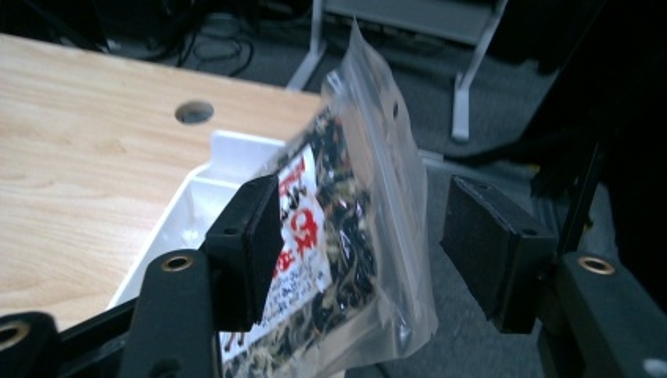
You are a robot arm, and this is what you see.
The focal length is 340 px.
direct distance point <603, 180>–the white tray at <228, 150> (centimetres) = 139
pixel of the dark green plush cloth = Not in frame
